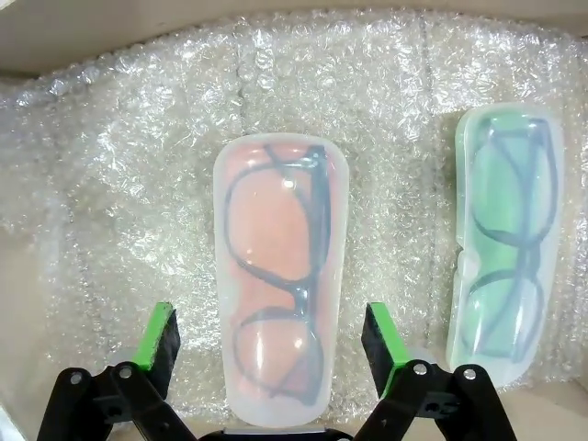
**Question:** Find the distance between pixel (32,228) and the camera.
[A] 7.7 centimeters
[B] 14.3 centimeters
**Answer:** [B] 14.3 centimeters

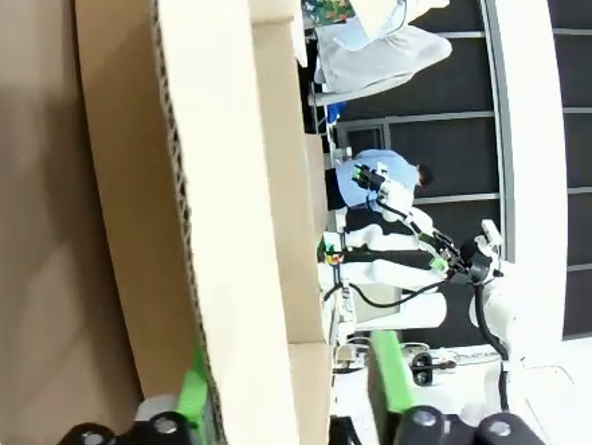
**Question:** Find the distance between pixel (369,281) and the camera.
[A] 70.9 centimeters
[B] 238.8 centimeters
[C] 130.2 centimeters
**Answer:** [B] 238.8 centimeters

